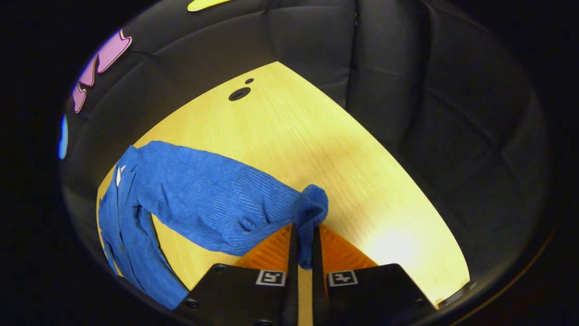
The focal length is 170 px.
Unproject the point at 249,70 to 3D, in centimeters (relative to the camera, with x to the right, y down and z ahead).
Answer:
(-12.7, -31.6, 41.7)

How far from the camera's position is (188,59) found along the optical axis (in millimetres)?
292

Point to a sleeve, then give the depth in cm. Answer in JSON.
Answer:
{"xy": [215, 204], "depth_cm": 18.2}

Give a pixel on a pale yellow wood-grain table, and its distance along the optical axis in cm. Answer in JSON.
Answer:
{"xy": [328, 142], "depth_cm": 19.6}

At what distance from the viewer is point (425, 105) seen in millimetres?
341

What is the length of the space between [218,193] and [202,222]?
1.87 inches

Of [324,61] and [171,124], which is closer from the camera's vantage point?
[171,124]

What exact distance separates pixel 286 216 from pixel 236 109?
24.8 cm

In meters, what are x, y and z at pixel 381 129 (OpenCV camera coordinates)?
(0.355, -0.150, 0.557)

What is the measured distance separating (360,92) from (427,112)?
25.2 centimetres

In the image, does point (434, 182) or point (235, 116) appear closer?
point (235, 116)

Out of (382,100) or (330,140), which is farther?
(382,100)

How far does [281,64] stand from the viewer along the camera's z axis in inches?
15.44

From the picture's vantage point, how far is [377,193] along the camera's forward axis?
0.14m

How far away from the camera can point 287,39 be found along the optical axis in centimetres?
34.8

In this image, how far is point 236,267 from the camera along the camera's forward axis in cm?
6.4

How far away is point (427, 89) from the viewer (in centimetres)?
29.6

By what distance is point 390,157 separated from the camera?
161 millimetres

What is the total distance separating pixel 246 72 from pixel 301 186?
0.44 m
